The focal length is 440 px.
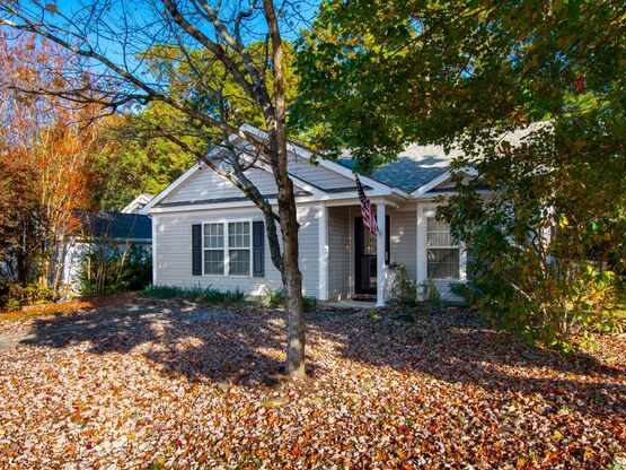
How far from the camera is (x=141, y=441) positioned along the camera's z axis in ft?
13.3

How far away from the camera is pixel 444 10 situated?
4.81 meters

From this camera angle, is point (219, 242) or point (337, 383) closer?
point (337, 383)

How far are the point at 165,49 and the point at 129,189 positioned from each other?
2333 cm

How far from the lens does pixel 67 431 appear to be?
168 inches

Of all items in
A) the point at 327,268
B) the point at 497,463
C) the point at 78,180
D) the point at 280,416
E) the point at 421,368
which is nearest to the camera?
the point at 497,463

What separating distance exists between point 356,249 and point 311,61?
7726mm

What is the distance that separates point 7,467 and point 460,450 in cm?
367

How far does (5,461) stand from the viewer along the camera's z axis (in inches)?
150

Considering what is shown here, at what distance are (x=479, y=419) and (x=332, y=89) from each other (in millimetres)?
3628

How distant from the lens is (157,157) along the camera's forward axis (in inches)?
1024

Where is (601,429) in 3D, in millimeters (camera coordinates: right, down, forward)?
(2284, 1539, 3464)

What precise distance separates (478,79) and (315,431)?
435 cm

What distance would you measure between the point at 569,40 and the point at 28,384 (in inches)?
287

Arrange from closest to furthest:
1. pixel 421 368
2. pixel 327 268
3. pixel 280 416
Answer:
pixel 280 416 < pixel 421 368 < pixel 327 268

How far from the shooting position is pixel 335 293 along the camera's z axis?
37.9 feet

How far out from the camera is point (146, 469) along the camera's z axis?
11.8ft

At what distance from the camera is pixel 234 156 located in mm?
5323

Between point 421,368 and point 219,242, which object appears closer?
point 421,368

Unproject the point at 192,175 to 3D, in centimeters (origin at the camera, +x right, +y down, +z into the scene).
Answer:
(-354, -174, 1312)

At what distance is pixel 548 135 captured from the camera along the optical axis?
5399mm

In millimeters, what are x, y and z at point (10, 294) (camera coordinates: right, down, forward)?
(-7961, 1561, 11889)

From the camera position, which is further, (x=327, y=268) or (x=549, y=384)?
(x=327, y=268)
